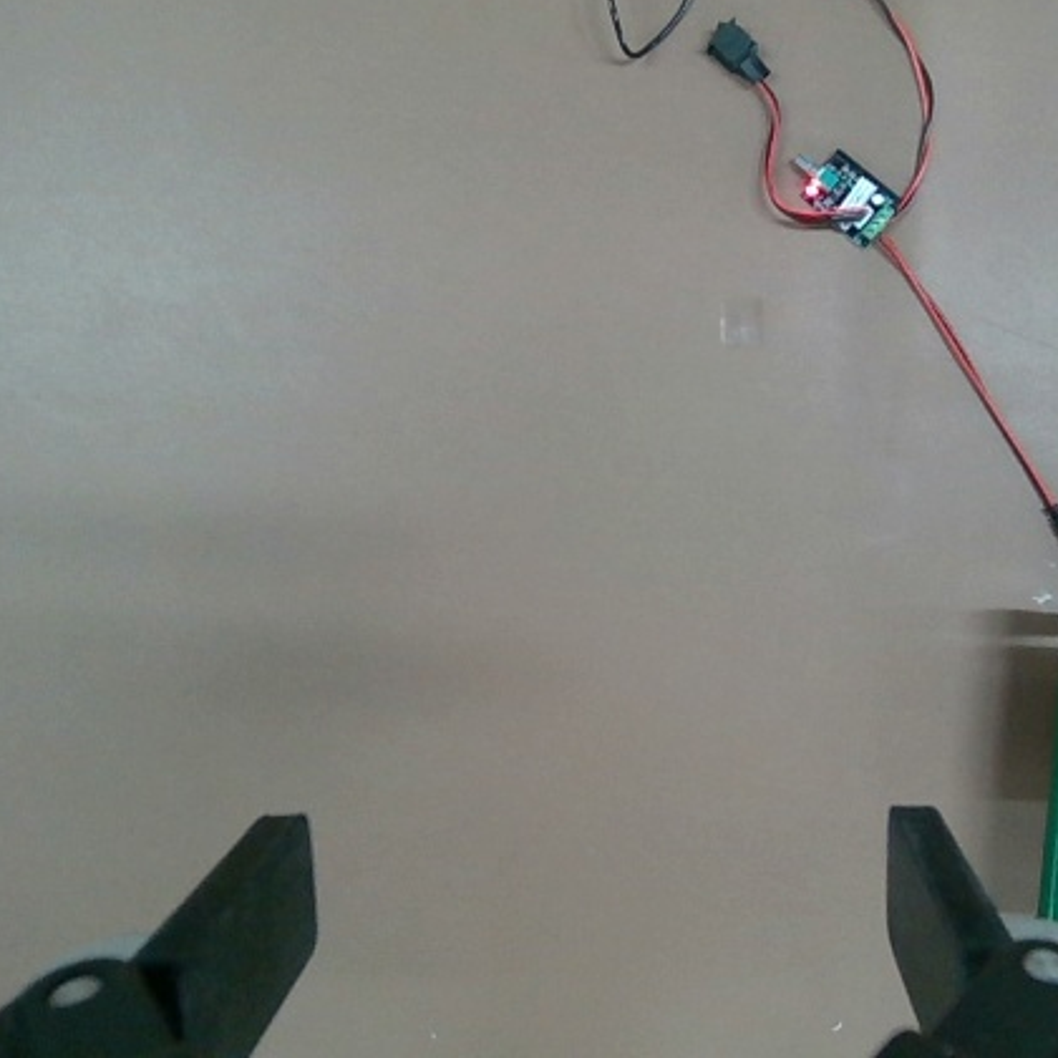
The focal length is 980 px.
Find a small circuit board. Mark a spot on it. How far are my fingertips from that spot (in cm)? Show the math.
Where the fingertips would meet: at (607, 833), depth: about 16.4 cm
Small circuit board: at (842, 187), depth: about 56.2 cm
Ahead = object depth - fingertip depth = 56.2 - 16.4 = 39.8 cm
Right of the fingertips: about 11.1 cm
Down from the fingertips: about -22.2 cm
Total distance = sqrt(ahead^2 + right^2 + down^2) = sqrt(39.8^2 + 11.1^2 + (-22.2)^2) = 46.9 cm
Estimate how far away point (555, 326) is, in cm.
57.3
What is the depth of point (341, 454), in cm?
57.4
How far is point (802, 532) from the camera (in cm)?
58.5
